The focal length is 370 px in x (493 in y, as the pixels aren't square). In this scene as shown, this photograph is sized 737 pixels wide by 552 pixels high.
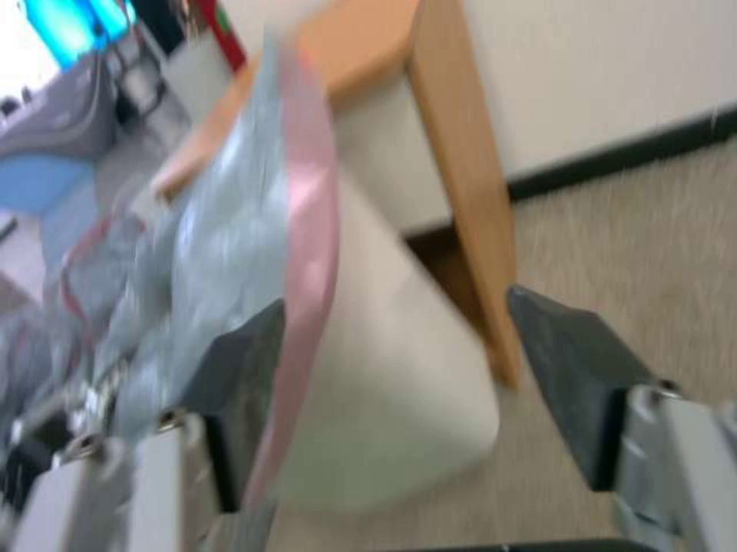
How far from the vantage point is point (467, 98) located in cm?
53.6

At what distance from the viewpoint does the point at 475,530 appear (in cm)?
52.5

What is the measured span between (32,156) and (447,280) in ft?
17.421

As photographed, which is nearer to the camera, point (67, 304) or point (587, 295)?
point (587, 295)

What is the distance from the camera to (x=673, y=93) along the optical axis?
26.15 inches

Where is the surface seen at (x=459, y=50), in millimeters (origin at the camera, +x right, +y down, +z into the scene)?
(128, -244, 531)

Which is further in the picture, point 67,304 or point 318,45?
point 67,304

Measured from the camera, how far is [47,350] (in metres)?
0.871

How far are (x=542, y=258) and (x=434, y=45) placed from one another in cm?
45.7

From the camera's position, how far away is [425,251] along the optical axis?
0.770m

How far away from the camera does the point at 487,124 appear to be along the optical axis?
66.4cm

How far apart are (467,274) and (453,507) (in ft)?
0.983

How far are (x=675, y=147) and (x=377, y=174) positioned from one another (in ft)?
2.155

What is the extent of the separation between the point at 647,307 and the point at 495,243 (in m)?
0.259

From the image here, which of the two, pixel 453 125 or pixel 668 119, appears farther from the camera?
pixel 668 119

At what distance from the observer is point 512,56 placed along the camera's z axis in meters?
0.676

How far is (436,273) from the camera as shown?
726mm

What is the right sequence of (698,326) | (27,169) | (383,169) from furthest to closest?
(27,169) > (698,326) > (383,169)

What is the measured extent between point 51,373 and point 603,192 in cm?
123.7

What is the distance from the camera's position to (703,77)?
641 mm

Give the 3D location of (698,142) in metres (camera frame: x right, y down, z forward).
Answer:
(0.627, -0.194, 0.705)

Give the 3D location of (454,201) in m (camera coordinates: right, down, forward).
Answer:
(0.096, -0.065, 0.423)

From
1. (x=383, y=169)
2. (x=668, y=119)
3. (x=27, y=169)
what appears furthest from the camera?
(x=27, y=169)
